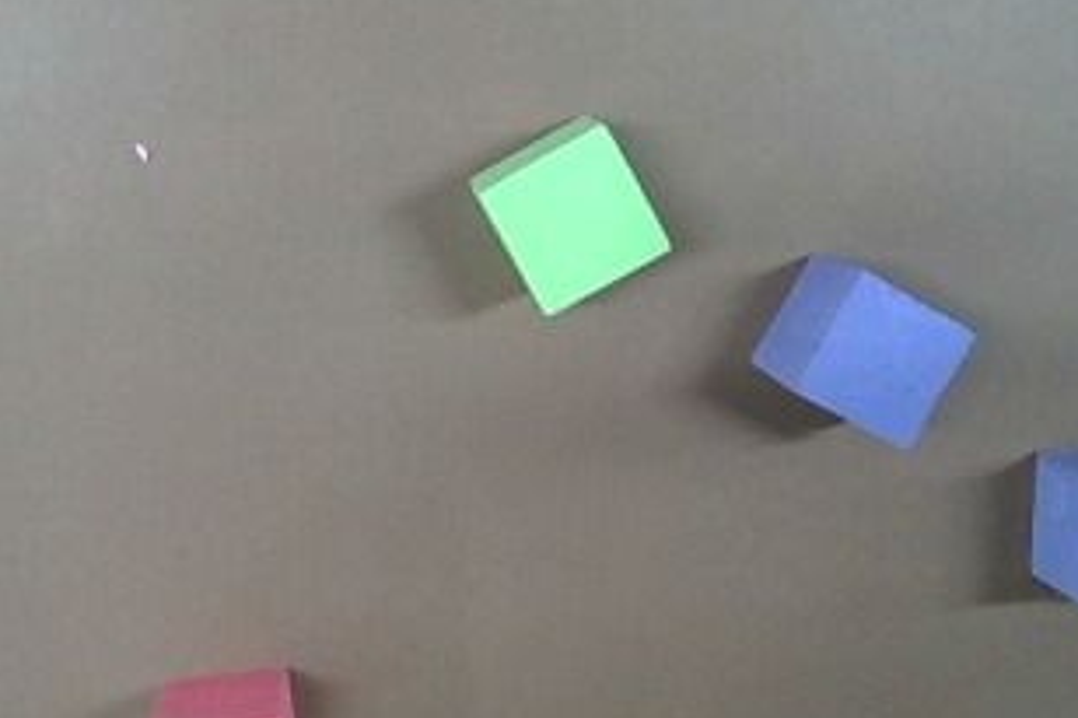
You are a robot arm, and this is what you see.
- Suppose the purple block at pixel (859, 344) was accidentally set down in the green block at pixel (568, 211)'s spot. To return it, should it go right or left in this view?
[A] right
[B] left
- [A] right
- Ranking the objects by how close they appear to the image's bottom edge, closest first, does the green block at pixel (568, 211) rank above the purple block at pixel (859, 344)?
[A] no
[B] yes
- [A] no
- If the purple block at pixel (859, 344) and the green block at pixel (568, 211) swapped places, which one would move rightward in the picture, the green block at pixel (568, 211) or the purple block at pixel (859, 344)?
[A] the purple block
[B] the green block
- [B] the green block
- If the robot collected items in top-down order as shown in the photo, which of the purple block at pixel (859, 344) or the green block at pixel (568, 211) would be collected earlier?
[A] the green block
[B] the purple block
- [A] the green block
